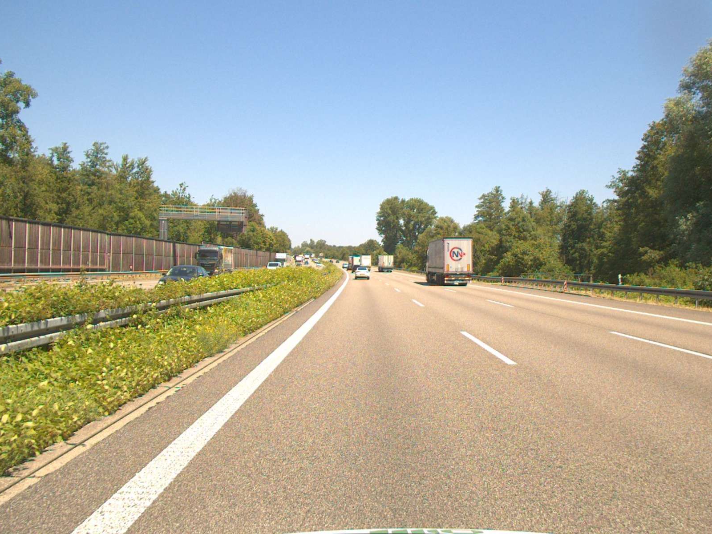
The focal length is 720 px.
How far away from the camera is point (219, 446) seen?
6.22 metres

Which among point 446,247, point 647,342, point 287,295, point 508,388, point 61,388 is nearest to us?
point 61,388

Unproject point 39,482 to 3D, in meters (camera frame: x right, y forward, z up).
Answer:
(-2.28, 5.31, -1.48)

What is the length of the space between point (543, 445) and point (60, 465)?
3981 mm

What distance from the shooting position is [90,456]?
5.89 m

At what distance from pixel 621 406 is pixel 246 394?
4.34 m

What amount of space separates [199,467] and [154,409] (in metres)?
2.39

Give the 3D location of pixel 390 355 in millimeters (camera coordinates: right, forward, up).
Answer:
(619, 12680, -1486)

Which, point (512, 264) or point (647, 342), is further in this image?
point (512, 264)

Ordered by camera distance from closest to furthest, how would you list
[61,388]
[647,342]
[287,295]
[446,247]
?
[61,388], [647,342], [287,295], [446,247]

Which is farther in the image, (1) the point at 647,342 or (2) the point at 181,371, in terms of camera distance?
(1) the point at 647,342

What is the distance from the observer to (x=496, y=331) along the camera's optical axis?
17372 millimetres

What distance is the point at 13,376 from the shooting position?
7.57m

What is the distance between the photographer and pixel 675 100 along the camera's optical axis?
54540 mm

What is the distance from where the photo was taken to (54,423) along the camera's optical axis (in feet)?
20.8

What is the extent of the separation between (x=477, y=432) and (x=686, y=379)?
4.66m

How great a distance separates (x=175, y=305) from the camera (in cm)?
1544

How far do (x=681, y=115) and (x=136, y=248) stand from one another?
2182 inches

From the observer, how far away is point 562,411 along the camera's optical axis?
24.9 ft

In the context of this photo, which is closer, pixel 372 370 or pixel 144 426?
pixel 144 426

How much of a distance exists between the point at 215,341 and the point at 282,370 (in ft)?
8.29

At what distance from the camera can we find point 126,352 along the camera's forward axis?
10301 mm

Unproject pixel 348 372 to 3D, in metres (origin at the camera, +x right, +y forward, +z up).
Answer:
(-0.10, 10.52, -1.47)
